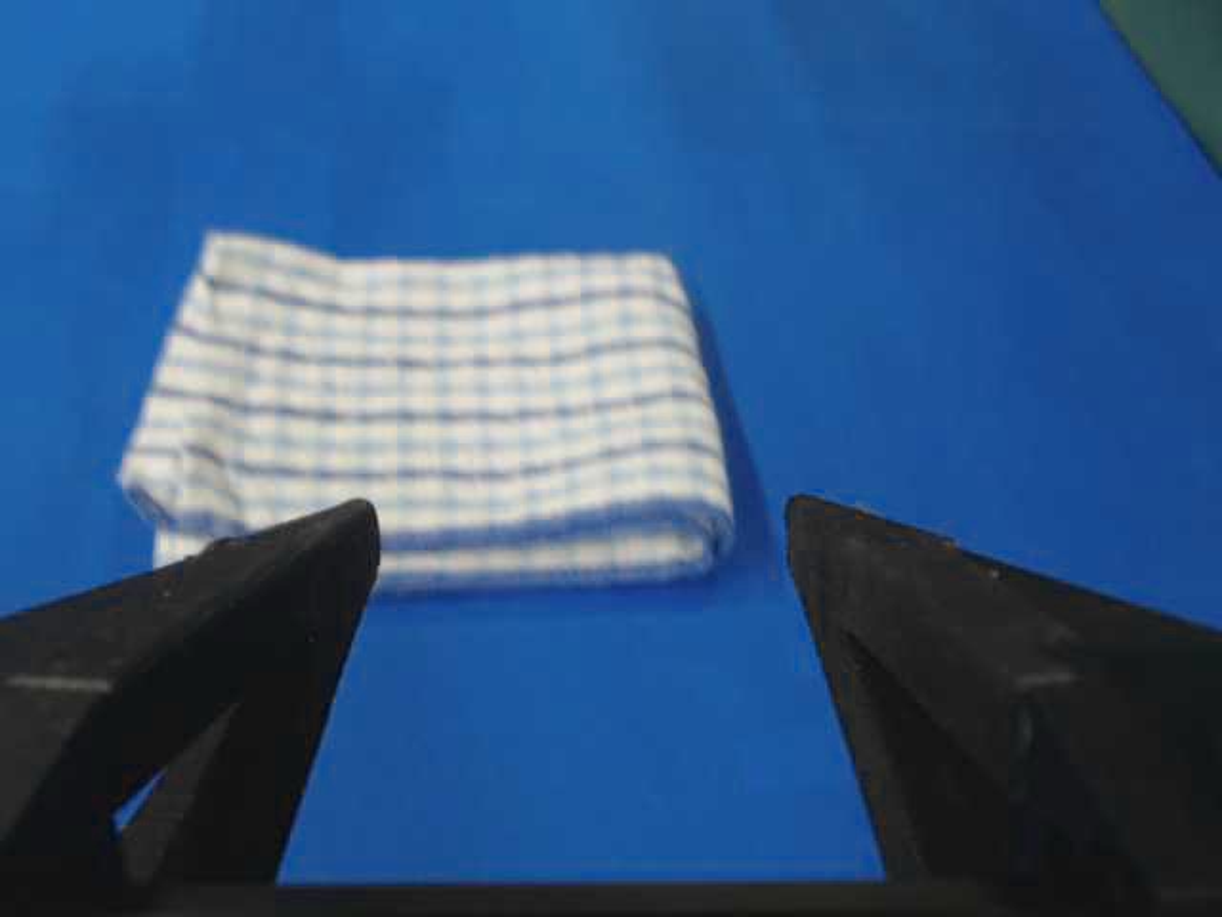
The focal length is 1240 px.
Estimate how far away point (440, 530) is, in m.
0.360
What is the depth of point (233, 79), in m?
0.535
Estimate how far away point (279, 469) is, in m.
0.379
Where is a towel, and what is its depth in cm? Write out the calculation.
Pixel: (516, 405)
Edges: (143, 403), (719, 431)
Span in pixels = sqrt((719 - 143)^2 + (431 - 403)^2) = 577 px
Actual span ≈ 17.4 cm
Depth = focal length * actual span / span in pixels = 1240 * 17.4 / 577 = 37.4 cm
